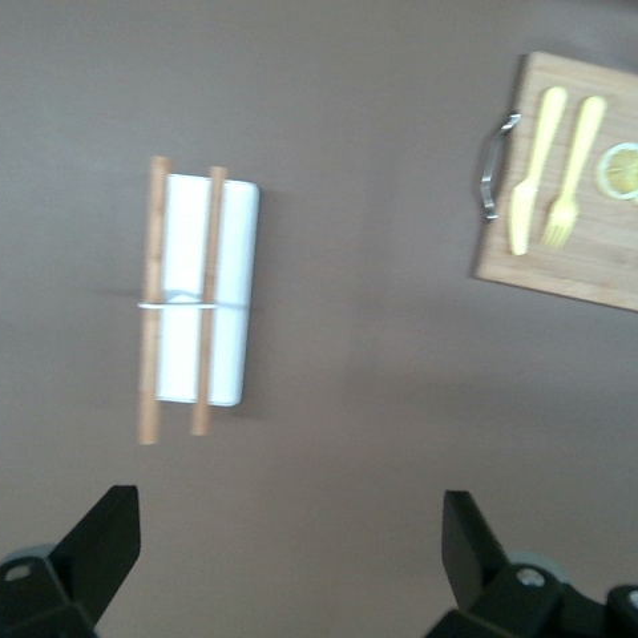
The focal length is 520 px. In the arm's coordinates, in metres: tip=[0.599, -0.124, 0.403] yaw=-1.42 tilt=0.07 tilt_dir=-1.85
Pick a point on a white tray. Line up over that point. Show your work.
White tray: at (234, 301)
Going straight down, the gripper lands at: (292, 338)
Offset right in the picture ≈ -0.059 m
Offset up in the picture ≈ 0.044 m
Picture right, in the arm's axes = (cos(yaw), sin(yaw)) = (cos(-1.42), sin(-1.42)) = (0.150, -0.989)
Picture up, in the arm's axes = (-sin(yaw), cos(yaw)) = (0.989, 0.150)
Move = offset right × picture right + offset up × picture up = -0.059 × (0.150, -0.989) + 0.044 × (0.989, 0.150) = (0.035, 0.065) m
New position = tip + move = (0.599, -0.124) + (0.035, 0.065) = (0.634, -0.059) m
Distance to move = √(0.035² + 0.065²) = 0.074 m
Lined up before moving (within 0.02 m)? 0.074 ≥ 0.02, so no
